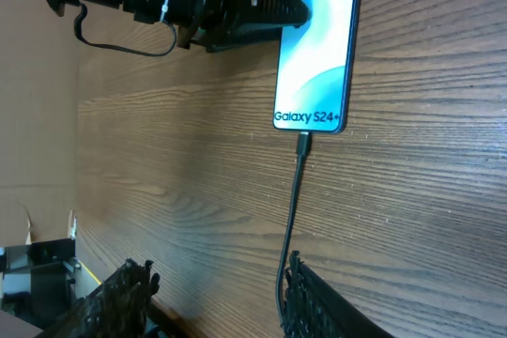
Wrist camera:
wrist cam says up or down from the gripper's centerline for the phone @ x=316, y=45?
up

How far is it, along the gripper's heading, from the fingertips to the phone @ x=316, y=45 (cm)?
22.9

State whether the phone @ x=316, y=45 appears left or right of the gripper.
right

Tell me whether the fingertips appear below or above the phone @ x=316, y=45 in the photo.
below

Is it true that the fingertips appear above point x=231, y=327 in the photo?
yes

